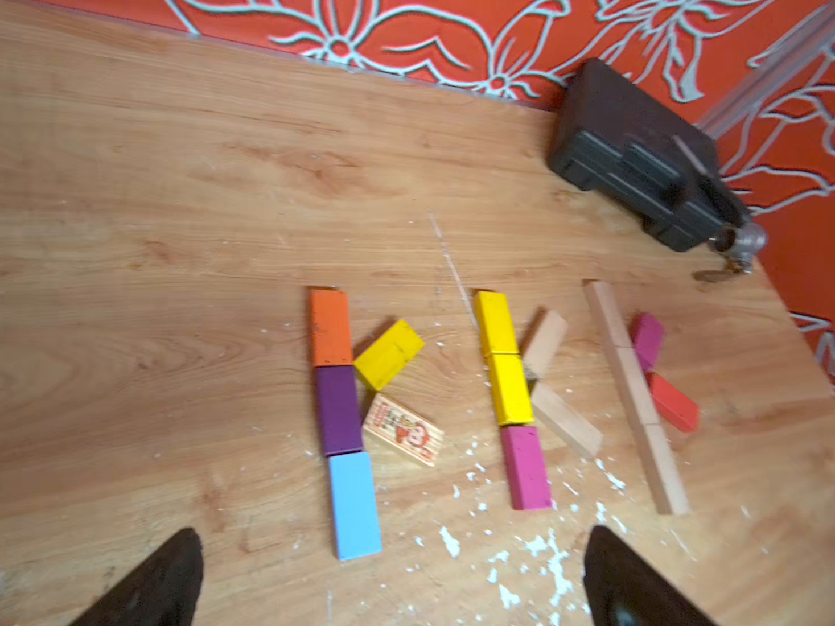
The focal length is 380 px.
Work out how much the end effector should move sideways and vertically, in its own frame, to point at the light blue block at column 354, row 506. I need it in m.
In the tool frame, pointing the fingers straight at the light blue block at column 354, row 506 calls for a shift of 0.026 m to the left and 0.126 m down.

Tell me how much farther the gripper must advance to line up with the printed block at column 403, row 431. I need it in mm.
About 164 mm along the axis.

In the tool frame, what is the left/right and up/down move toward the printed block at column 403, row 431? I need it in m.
The in-plane displacement from the gripper axis to the printed block at column 403, row 431 amounts to 0.008 m to the right and 0.107 m down.

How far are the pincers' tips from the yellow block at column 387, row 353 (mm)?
That's about 218 mm.

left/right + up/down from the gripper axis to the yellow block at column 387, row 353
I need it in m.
To line the gripper up with the yellow block at column 387, row 353 in its own frame, it should move 0.004 m to the left and 0.069 m down.

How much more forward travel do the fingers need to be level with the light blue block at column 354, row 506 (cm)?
11.7 cm forward.

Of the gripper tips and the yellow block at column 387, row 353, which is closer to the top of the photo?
The yellow block at column 387, row 353 is nearer the top of the photo than the gripper tips.

